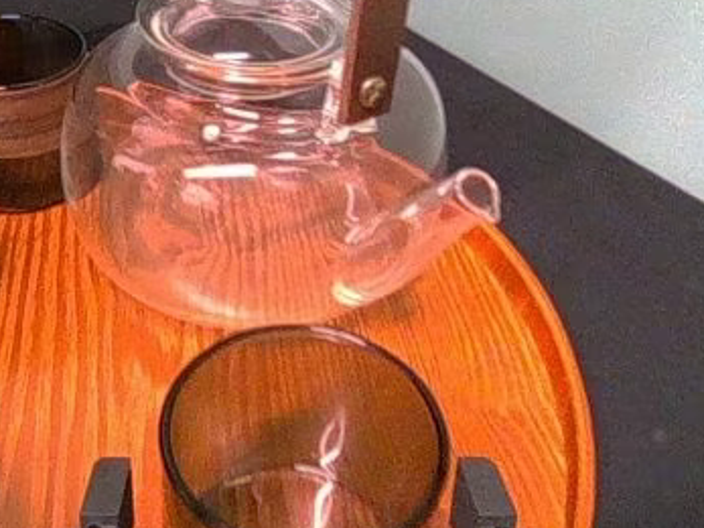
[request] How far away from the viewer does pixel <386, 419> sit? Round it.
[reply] 20cm.
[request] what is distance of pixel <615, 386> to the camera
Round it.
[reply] 29cm.
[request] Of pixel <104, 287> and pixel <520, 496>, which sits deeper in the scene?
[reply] Pixel <104, 287>.
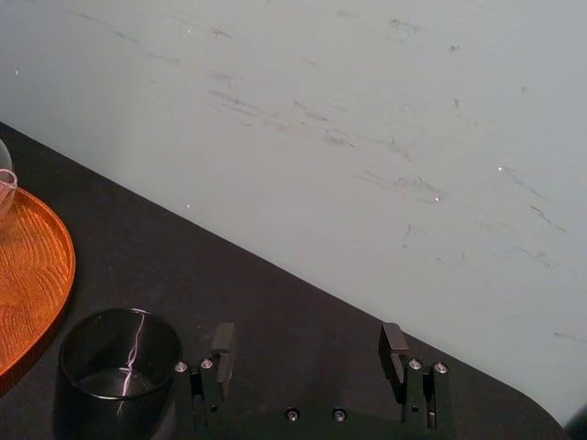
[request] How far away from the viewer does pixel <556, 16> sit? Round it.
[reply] 28cm.
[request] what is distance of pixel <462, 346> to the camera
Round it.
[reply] 40cm.
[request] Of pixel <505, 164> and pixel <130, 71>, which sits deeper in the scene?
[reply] Pixel <130, 71>.
